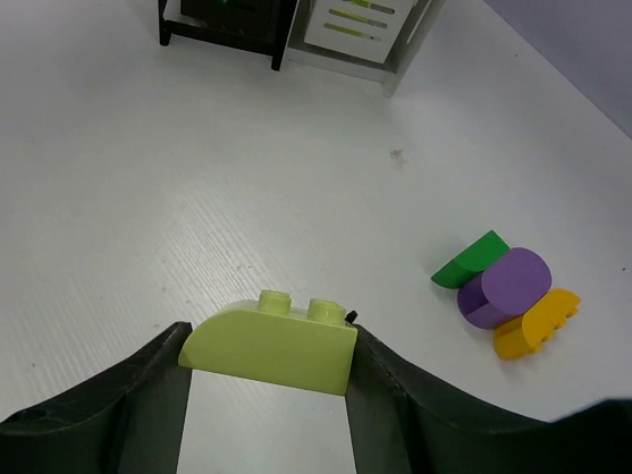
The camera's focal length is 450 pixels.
Prompt: What does the orange-yellow lego at (536, 323) measure across in mm?
Response: 22 mm

Prompt: Hey, which is nearer the camera, the orange-yellow lego at (536, 323) or the lime-green curved lego at (269, 346)?
Response: The lime-green curved lego

Prompt: Estimate the true distance between the lime-green curved lego at (269, 346) and the orange-yellow lego at (536, 323). (Unit: mm)
Response: 247 mm

Prompt: How long do you think the orange-yellow lego at (536, 323) is in mm?
Response: 69 mm

